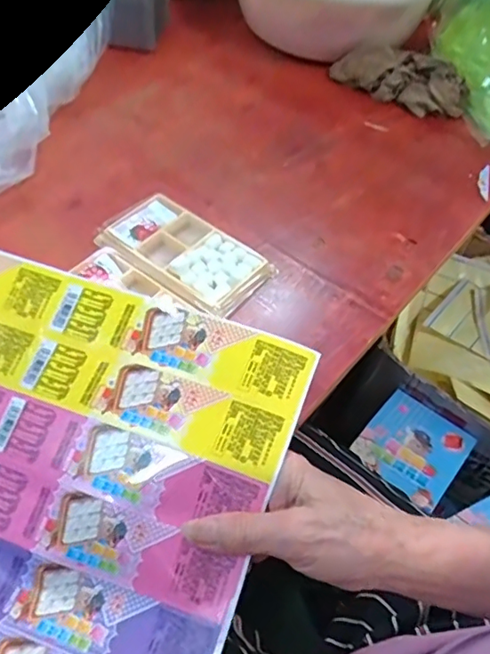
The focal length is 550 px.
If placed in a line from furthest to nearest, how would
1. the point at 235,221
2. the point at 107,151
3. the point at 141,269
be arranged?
the point at 107,151 → the point at 235,221 → the point at 141,269

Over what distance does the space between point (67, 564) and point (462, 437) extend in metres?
0.70

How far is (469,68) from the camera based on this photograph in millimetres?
638

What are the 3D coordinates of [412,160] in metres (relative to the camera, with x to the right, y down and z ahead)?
(0.171, -0.170, 0.571)

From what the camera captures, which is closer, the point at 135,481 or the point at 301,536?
the point at 301,536

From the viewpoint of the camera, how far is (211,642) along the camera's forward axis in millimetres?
284

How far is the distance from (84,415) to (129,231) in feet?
0.63

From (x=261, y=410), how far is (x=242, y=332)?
0.168ft

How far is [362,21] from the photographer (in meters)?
0.63

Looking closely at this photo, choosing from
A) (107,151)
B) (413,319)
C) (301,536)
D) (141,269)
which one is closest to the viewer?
(301,536)

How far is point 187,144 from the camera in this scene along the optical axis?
570 mm

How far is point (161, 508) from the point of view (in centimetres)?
30.3

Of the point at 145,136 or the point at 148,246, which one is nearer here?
the point at 148,246

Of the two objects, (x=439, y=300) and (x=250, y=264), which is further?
(x=439, y=300)

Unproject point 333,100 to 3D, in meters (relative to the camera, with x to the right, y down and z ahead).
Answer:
(0.099, -0.254, 0.629)

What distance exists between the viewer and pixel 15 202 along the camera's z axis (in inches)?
19.95

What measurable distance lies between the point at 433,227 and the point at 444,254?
0.03 meters

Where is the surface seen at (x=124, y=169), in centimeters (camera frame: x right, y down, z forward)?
(-11.6, -15.1, 53.6)

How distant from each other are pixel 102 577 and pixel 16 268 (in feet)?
0.68

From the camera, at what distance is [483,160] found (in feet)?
1.88

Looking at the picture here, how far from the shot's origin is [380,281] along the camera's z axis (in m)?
0.48

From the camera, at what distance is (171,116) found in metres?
0.60

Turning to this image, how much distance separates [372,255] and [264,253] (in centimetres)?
9.5
